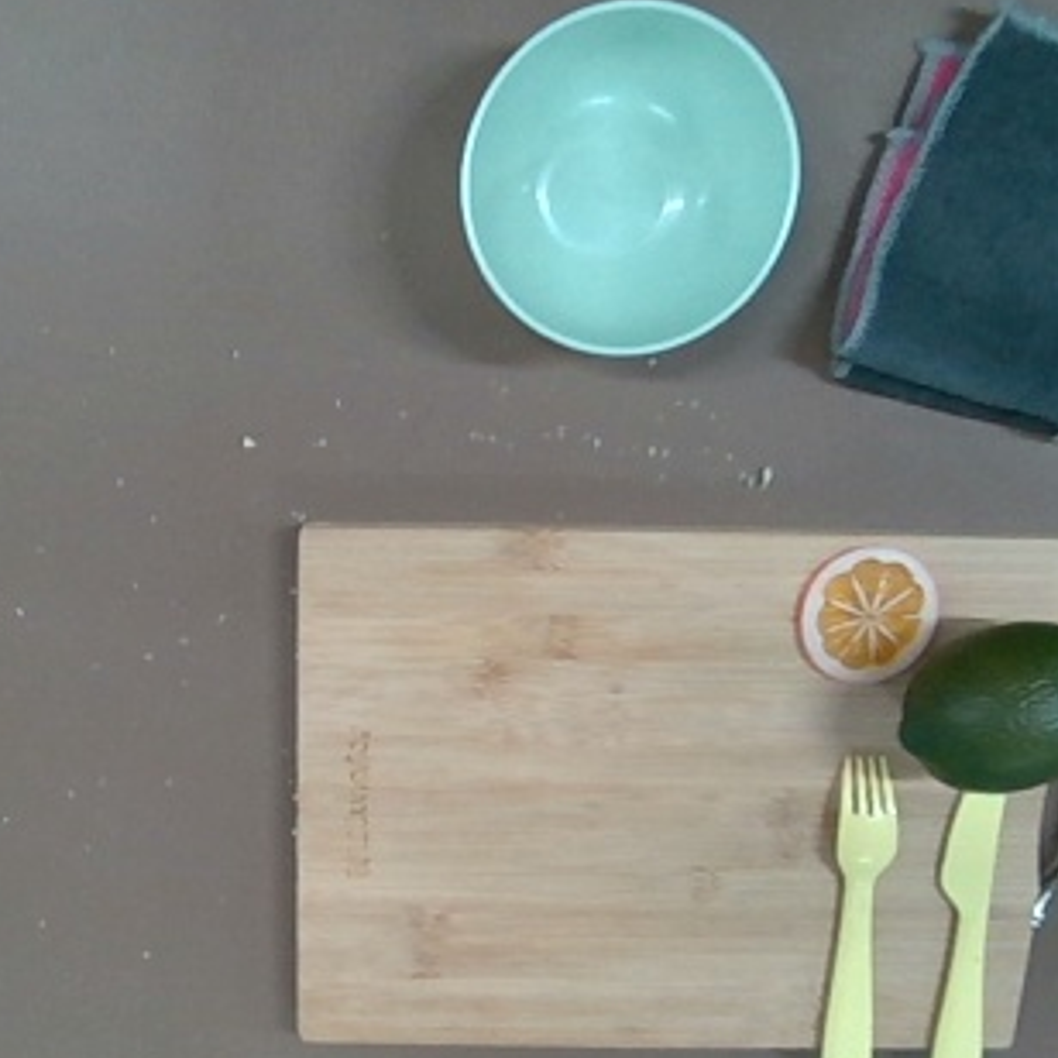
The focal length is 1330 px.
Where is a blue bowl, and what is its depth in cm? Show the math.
Location: (630, 170)
Endpoints: (630, 1), (630, 355)
Span in the image = 355 − 1 = 354 px
Real span ≈ 12.1 cm
Distance from the camera = focal length × real span / span in the image = 1330 × 12.1 / 354 = 45.5 cm
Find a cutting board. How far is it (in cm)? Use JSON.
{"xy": [571, 733], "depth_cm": 56.6}
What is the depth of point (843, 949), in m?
0.589
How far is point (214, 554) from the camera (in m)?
0.562
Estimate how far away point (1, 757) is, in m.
0.589
